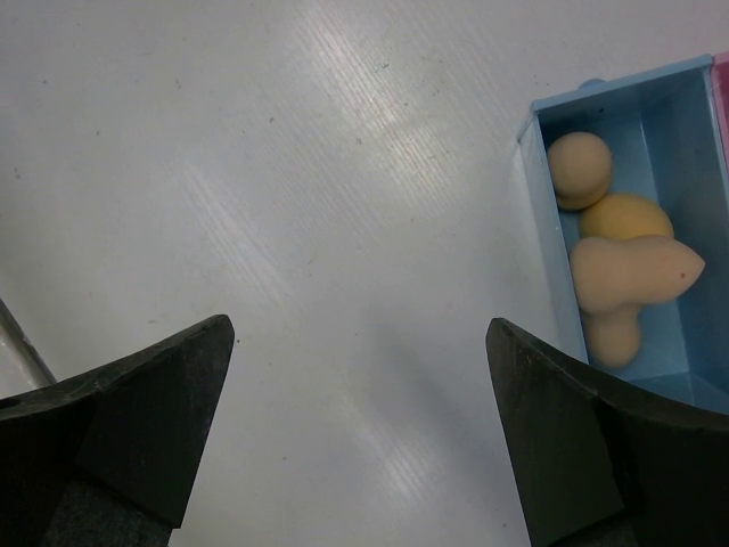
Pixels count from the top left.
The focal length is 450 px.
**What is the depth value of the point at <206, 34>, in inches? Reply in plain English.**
Seen from the camera, the point at <206, 34> lies at a depth of 12.2 in.

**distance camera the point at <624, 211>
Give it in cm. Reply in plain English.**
The depth of the point at <624, 211> is 23.5 cm.

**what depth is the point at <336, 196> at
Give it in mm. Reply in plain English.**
The point at <336, 196> is at a depth of 303 mm.

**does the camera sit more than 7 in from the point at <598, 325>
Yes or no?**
yes

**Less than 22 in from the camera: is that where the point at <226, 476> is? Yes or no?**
yes

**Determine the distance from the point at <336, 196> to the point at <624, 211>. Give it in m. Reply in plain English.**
The point at <624, 211> lies at a distance from the point at <336, 196> of about 0.173 m.

